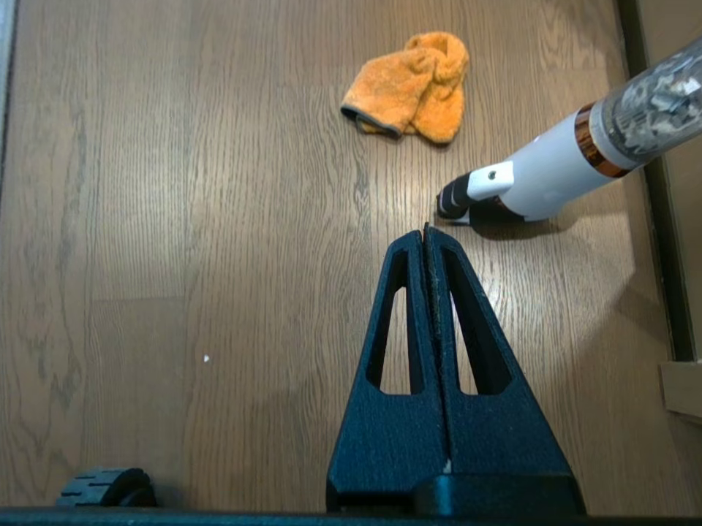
From the camera, how far is the point at (25, 197)? (Unit: millimetres) Use a full sentence. Relative to the camera, the point at (25, 197) sits at a depth of 685 mm.
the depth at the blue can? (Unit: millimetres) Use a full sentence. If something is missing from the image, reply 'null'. null
Find the cloth. Give the pixel, then the depth in millimetres. If something is missing from the image, reply 'null'. (410, 88), 634 mm
Need depth of the point at (2, 257) from the camera. (Unit: millimetres) Use a full sentence. The point at (2, 257) lies at roughly 672 mm from the camera.
